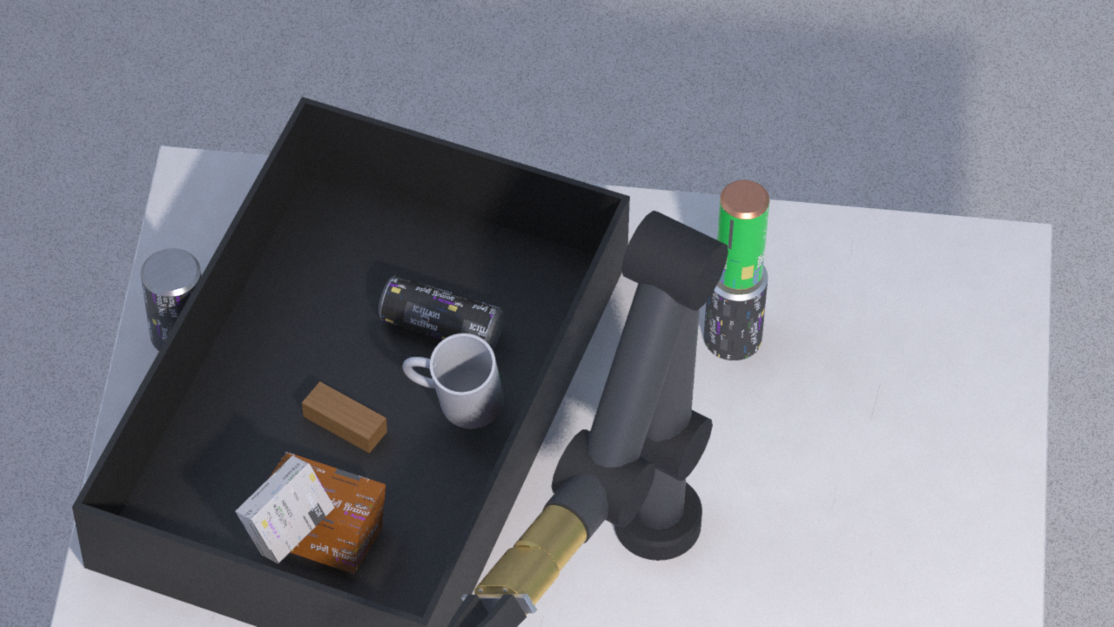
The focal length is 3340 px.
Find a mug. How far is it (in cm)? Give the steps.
Pixel: (462, 380)
Opposite edges: (438, 400), (491, 349)
Size in the image = sqrt((491 - 438)^2 + (400 - 349)^2) = 74 px
Real size: about 8.2 cm
Depth = focal length * real size / size in the image = 3340 * 8.2 / 74 = 370.1 cm
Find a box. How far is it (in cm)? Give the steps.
Pixel: (285, 509)
Opposite edges: (253, 540), (317, 478)
Size in the image = sqrt((317 - 253)^2 + (540 - 478)^2) = 89 px
Real size: about 9.4 cm
Depth = focal length * real size / size in the image = 3340 * 9.4 / 89 = 352.8 cm
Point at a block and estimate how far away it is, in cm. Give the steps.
Pixel: (344, 417)
Opposite edges: (307, 396), (381, 437)
Size in the image = sqrt((381 - 307)^2 + (437 - 396)^2) = 85 px
Real size: about 9.6 cm
Depth = focal length * real size / size in the image = 3340 * 9.6 / 85 = 377.2 cm
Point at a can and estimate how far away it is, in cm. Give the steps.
Pixel: (743, 232)
Opposite edges: (717, 233), (765, 236)
Size in the image = sqrt((765 - 717)^2 + (236 - 233)^2) = 48 px
Real size: about 5.1 cm
Depth = focal length * real size / size in the image = 3340 * 5.1 / 48 = 354.9 cm
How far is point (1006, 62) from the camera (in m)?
5.022
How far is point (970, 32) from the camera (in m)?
5.056
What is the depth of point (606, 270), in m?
3.734
